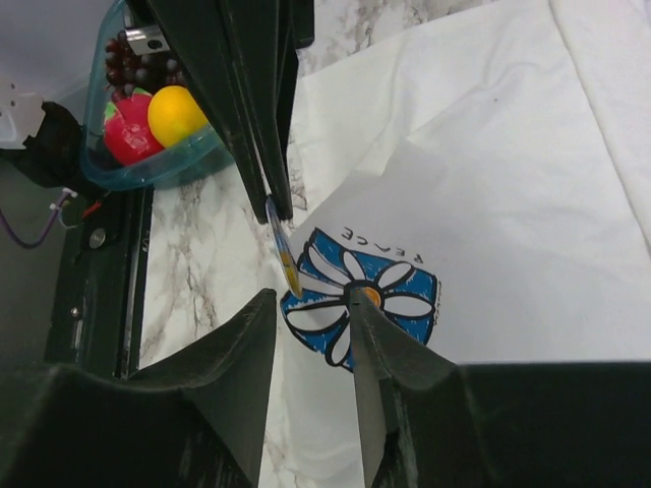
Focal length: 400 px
### Ranking pixel [309, 175] and pixel [592, 205] by distance from the camera, which comes out farther?
pixel [309, 175]

### Ranking pixel [352, 148] and pixel [64, 357] by distance from the camera, which comes out farther?
pixel [64, 357]

### Ranking pixel [452, 136] and pixel [509, 328] by distance from the camera, which comes out farther?
pixel [452, 136]

### Give the depth of pixel [481, 138] relative to the camera. Give it in centimeters.
36.7

### What distance separates pixel [64, 357] from pixel [509, 328] (centimeters)?
50.8

